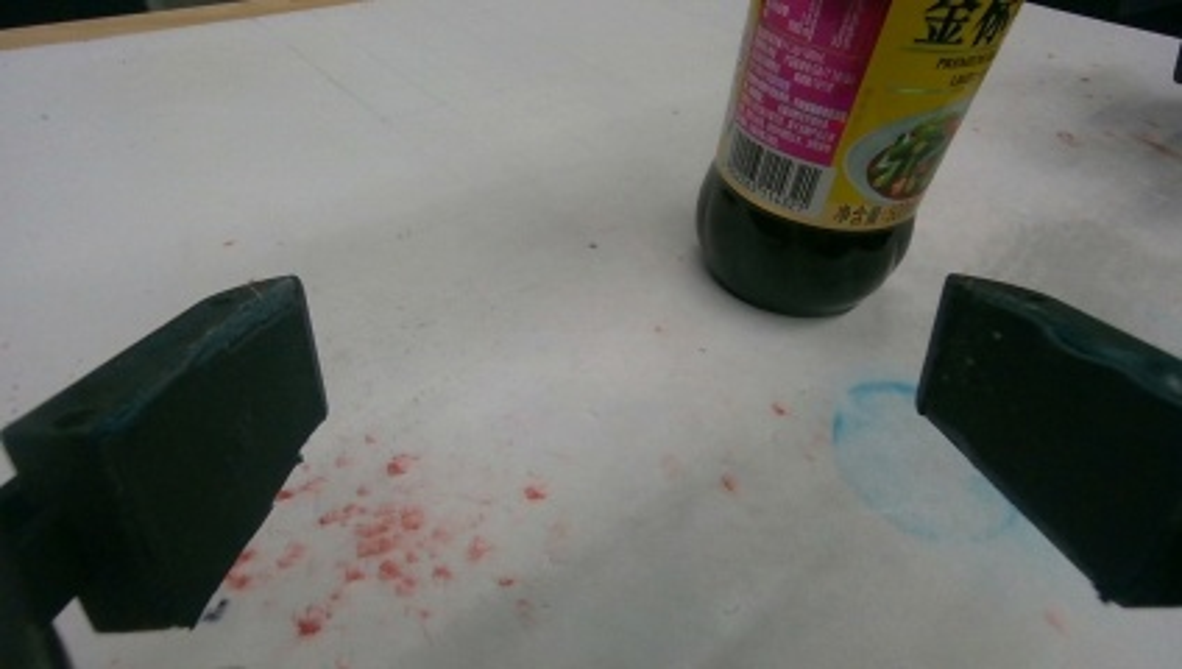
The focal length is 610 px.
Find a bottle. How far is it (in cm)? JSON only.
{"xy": [860, 73], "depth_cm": 14.0}
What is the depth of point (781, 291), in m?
0.179
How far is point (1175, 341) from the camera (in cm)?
19.4
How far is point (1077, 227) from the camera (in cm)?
24.0
